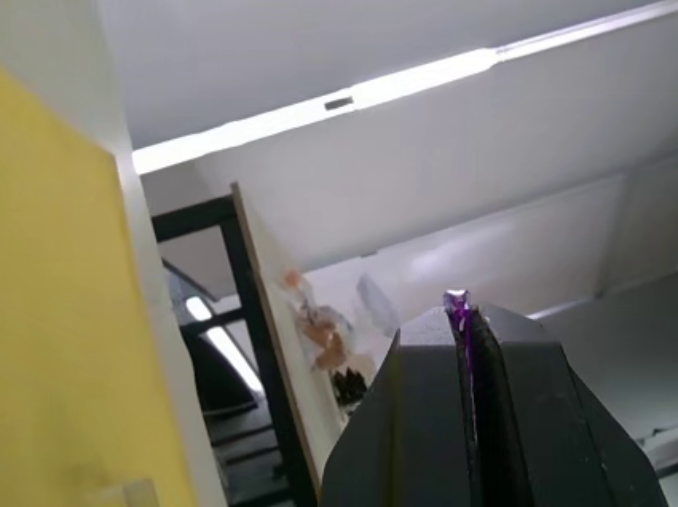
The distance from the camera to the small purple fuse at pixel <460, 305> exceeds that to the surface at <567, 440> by 3.2cm.
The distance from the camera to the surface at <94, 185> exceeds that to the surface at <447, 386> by 48.5cm.
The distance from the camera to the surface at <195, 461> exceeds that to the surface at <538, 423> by 49.5cm.
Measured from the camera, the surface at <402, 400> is 6.9cm away.
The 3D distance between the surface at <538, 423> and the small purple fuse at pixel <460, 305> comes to 3.2cm.
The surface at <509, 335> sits 7.8cm from the camera.
